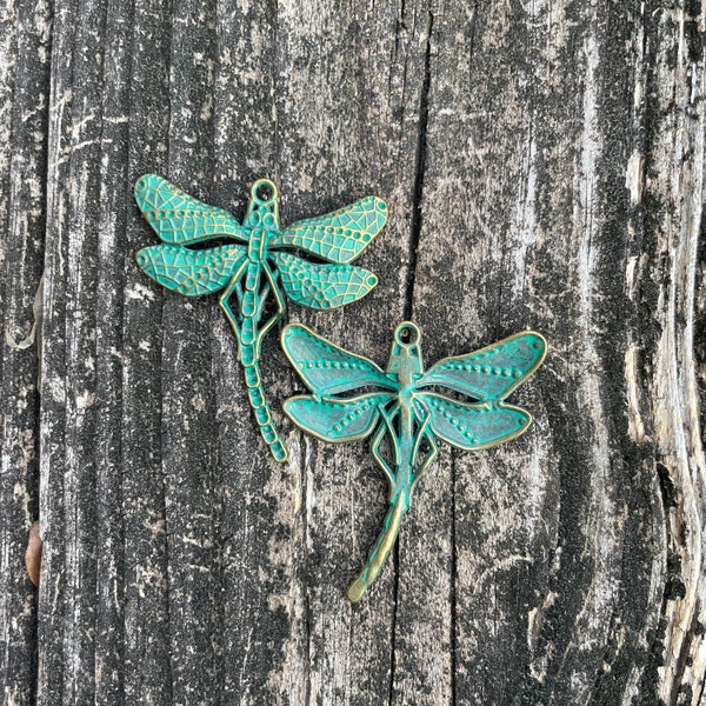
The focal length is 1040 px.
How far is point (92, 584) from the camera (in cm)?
17.2
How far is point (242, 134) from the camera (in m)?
0.175
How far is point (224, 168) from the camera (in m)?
0.175
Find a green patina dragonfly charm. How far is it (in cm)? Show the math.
Position in the image: (255, 264)
Edge pixels: (140, 210), (364, 294)
Span in pixels = √((364 - 140)² + (294 - 210)²) = 239 px
True span ≈ 4.0 cm
Depth = focal length × true span / span in pixels = 1040 × 4.0 / 239 = 17.4 cm
